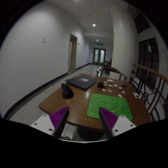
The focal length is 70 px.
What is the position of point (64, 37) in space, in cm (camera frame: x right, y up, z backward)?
(-78.3, 182.3, -199.1)

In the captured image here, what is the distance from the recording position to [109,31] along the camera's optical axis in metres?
3.150

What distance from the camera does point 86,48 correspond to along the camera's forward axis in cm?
495.6

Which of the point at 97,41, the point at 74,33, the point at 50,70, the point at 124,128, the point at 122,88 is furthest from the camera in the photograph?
the point at 97,41

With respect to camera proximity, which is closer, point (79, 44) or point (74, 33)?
point (74, 33)

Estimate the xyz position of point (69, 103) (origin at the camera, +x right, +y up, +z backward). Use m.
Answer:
(-0.080, -0.109, -0.340)

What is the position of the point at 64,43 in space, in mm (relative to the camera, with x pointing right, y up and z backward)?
(-781, 1616, -2220)

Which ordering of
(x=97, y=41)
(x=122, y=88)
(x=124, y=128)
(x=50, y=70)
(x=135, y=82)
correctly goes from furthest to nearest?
(x=97, y=41), (x=50, y=70), (x=135, y=82), (x=122, y=88), (x=124, y=128)

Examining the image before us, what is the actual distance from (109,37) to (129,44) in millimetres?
3282

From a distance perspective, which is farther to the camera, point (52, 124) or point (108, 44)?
point (108, 44)

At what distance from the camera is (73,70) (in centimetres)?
376.8

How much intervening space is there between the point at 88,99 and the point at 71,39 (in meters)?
3.572

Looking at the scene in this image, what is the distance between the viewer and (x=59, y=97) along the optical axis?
0.378 m

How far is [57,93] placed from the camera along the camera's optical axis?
16.44 inches

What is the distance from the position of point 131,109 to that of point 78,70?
3995 millimetres

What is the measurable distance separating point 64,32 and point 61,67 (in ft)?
4.858

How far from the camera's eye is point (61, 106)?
315mm

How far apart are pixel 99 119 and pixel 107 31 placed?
4.931 m

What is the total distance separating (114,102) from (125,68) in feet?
4.556

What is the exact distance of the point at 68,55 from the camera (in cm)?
279.5

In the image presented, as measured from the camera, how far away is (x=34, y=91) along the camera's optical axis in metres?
1.424

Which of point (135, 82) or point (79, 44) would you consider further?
point (79, 44)

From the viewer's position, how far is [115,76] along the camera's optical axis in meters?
1.726
